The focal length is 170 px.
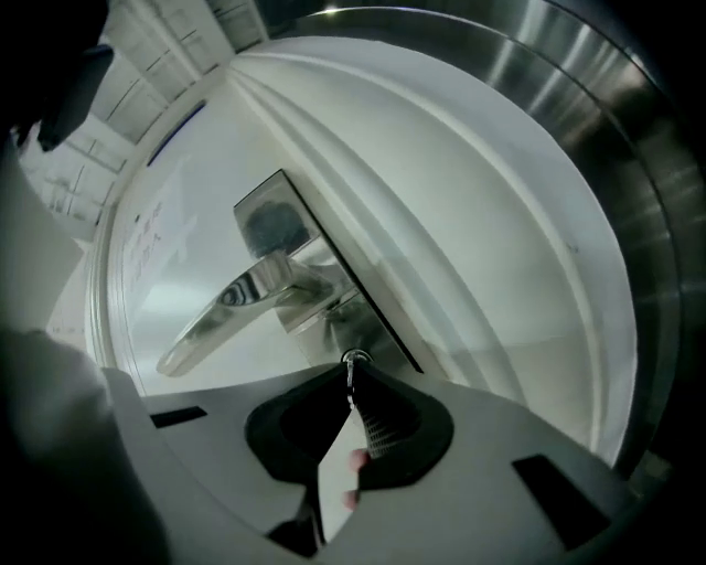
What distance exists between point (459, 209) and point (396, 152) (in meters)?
0.082

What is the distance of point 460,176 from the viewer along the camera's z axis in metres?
0.122

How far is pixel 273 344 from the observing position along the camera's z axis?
0.539 ft

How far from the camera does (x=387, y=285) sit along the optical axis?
0.147 m

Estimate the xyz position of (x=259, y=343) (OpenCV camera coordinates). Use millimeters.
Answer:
(-105, 71, 167)

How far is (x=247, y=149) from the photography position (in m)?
0.217

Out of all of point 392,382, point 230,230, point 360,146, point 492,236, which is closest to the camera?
point 392,382

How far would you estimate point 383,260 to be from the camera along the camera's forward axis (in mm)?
145

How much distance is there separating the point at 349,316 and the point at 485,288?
120 mm

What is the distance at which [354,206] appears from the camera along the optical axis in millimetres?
151

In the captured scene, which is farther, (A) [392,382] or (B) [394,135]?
(B) [394,135]

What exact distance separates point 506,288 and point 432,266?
0.069 meters

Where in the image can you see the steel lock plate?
(330, 305)

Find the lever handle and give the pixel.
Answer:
(238, 305)

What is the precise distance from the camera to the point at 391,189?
0.468 ft

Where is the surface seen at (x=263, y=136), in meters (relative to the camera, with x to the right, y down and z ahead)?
(-0.158, -0.252, 0.215)

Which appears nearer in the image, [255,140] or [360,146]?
[360,146]

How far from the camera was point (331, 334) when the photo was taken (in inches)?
5.58

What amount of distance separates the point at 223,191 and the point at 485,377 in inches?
16.48

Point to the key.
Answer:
[351, 373]
